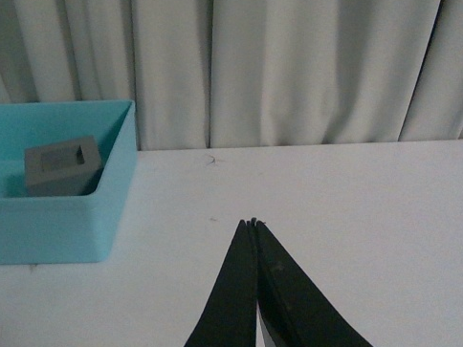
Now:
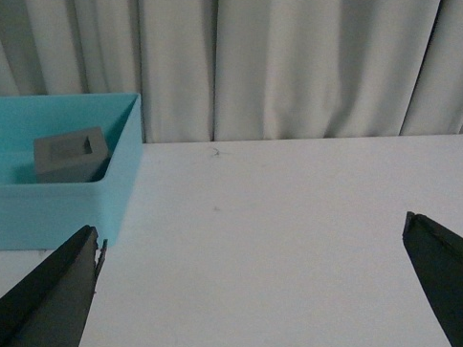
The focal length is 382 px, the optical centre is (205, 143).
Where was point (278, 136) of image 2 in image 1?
[276, 142]
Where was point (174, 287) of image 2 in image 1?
[169, 302]
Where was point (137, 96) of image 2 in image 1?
[131, 103]
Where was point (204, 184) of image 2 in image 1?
[200, 192]
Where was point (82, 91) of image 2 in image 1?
[75, 98]
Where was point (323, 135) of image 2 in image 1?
[321, 141]
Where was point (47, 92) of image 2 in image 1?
[38, 99]
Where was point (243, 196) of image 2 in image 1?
[240, 205]
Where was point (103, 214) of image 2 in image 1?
[96, 228]
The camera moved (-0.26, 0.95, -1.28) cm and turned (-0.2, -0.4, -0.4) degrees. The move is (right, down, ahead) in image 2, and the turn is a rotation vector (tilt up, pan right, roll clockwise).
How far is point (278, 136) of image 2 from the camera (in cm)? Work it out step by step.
Same point in image 1: (276, 142)
Lens distortion: small
Without the rotation = (276, 142) rotated by (0.2, 0.4, 0.4) degrees = (279, 141)
Shift in y = 141 - 136 = 5 px, too small to triangulate
Depth ≈ 66.1 cm
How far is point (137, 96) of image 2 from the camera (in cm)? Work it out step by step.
Same point in image 1: (131, 103)
Lens distortion: small
Without the rotation = (131, 103) rotated by (0.2, 0.4, 0.4) degrees = (134, 101)
Shift in y = 101 - 96 = 5 px, too small to triangulate
Depth ≈ 58.0 cm
